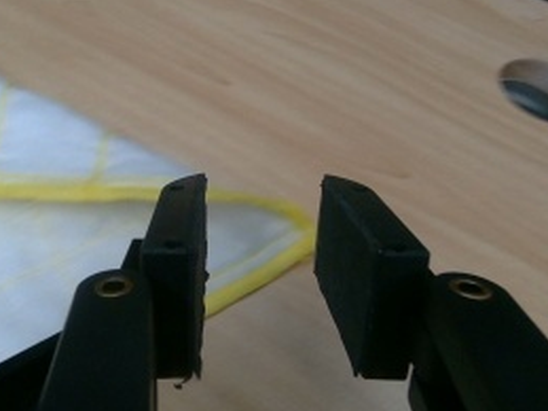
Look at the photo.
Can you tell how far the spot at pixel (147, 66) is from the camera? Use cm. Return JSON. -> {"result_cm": 23.3}
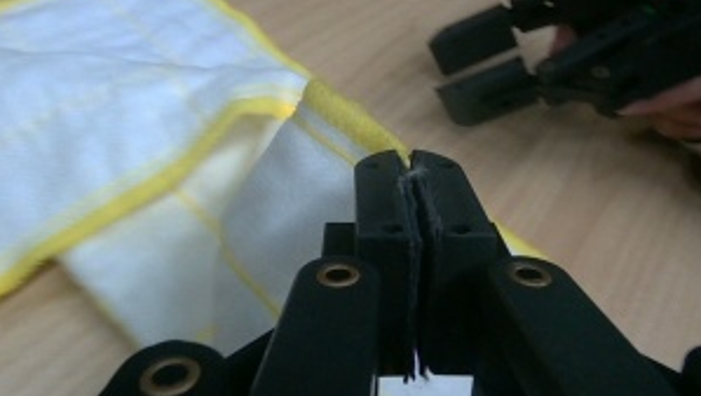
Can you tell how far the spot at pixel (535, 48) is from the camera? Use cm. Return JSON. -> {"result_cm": 30.9}
